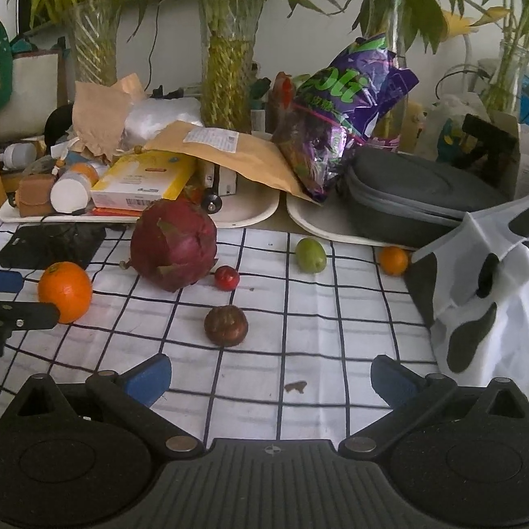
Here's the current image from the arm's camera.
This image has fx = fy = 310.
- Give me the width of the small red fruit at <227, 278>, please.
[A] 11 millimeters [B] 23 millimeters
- B
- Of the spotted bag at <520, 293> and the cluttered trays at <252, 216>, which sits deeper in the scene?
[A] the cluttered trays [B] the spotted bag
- A
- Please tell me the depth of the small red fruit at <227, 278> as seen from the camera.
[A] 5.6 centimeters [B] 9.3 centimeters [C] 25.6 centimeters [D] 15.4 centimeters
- C
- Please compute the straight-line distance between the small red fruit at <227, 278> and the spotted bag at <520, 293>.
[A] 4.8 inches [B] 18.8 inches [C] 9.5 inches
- C
